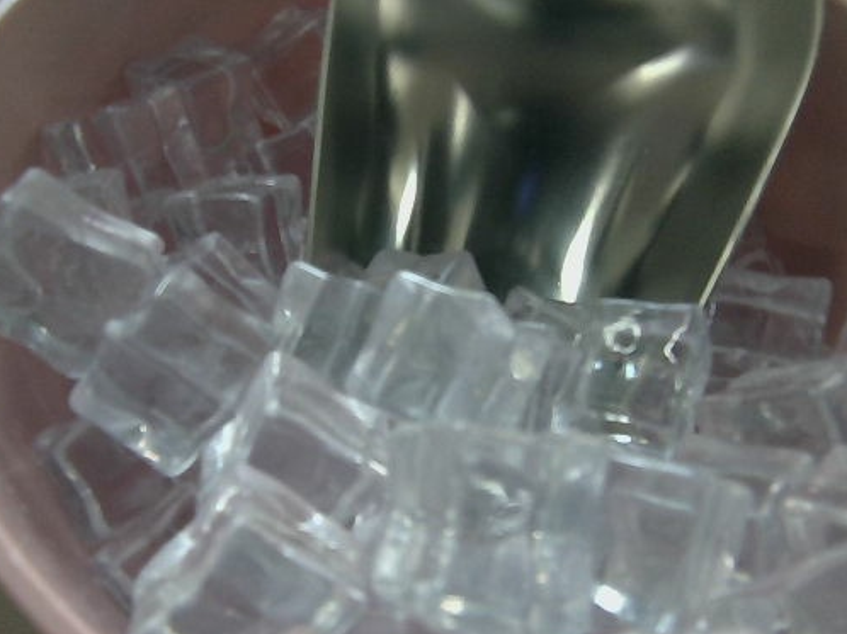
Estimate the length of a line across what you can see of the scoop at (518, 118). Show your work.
Real size ≈ 10.2 cm
Edge pixels: (320, 116), (789, 122)
Size in pixels = sqrt((789 - 320)^2 + (122 - 116)^2) = 469 px
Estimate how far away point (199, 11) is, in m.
0.200
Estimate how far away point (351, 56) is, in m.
0.177
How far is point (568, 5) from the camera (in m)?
0.168
